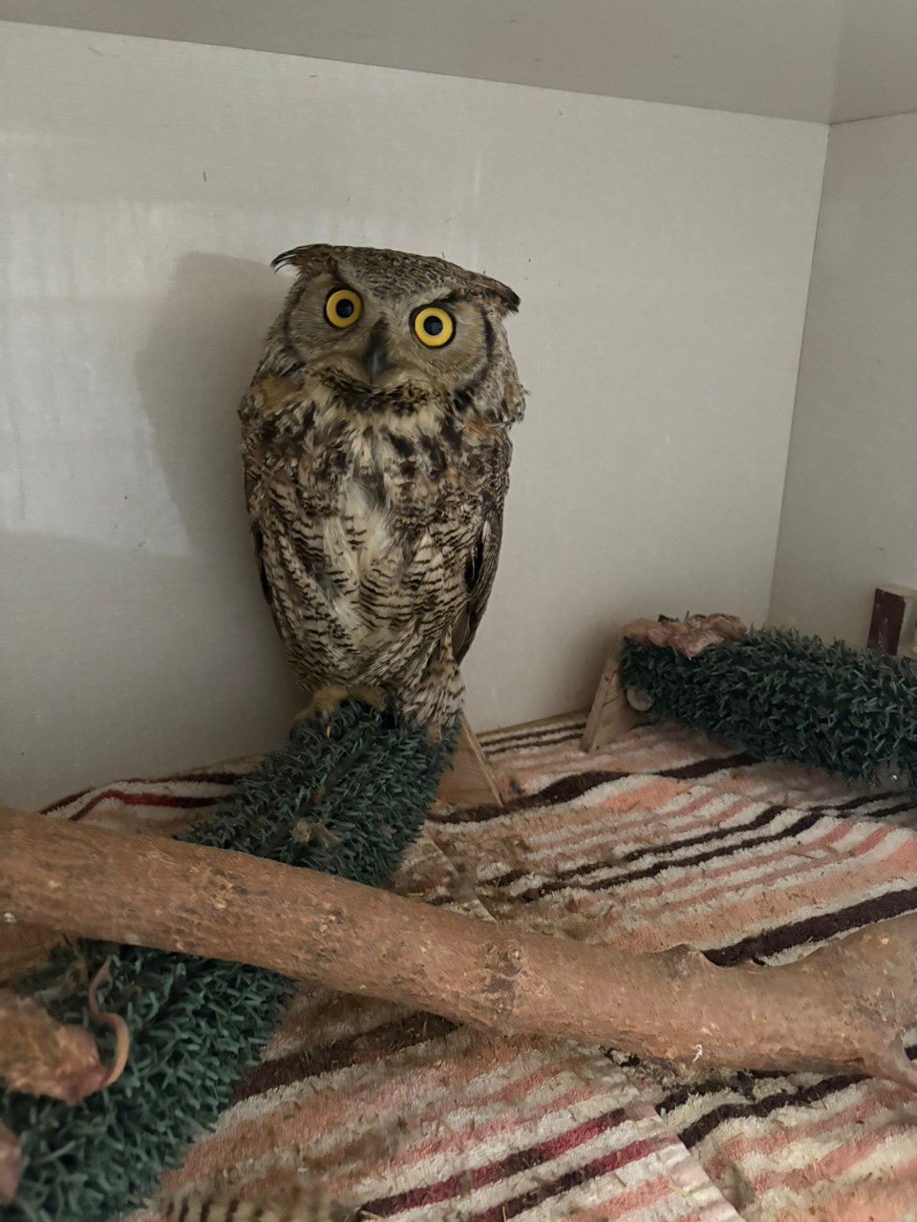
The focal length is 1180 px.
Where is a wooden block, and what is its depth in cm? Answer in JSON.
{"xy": [609, 710], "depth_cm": 121.0}
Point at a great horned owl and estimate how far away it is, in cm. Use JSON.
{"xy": [383, 470], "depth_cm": 88.3}
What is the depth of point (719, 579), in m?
1.355
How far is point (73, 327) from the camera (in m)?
0.937
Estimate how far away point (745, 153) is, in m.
1.201
